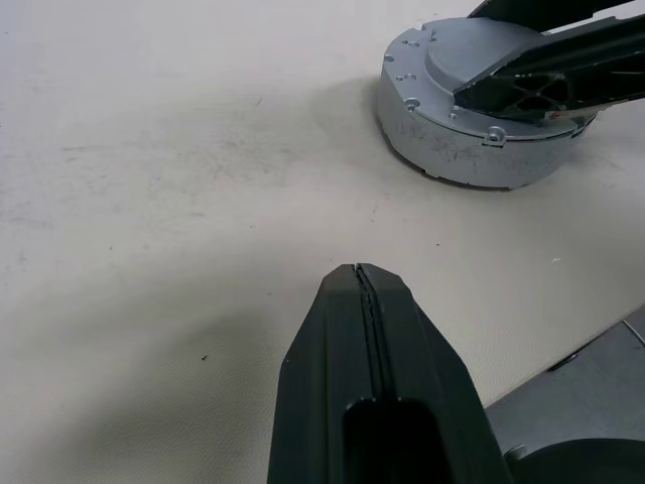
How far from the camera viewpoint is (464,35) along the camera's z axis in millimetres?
170

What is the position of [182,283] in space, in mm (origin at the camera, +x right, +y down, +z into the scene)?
(-47, 14, 134)

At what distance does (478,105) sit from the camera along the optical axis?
14.6 centimetres

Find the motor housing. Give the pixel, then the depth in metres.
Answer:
[443,151], 0.157 metres

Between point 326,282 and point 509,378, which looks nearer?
point 326,282

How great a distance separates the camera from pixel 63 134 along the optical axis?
0.176 m

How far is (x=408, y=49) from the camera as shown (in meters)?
0.177

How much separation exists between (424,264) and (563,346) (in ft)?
0.170

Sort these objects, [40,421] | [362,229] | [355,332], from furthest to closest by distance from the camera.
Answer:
[362,229], [40,421], [355,332]

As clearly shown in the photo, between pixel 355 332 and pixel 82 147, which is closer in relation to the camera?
pixel 355 332

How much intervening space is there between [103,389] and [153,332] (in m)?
0.020

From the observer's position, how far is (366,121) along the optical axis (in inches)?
7.45

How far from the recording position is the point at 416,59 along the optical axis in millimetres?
172

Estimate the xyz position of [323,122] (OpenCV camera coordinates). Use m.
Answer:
(0.000, -0.058, 0.190)

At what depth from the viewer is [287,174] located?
0.172 m

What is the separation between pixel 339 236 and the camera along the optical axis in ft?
0.505

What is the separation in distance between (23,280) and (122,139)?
76 mm

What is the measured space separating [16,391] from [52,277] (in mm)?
39
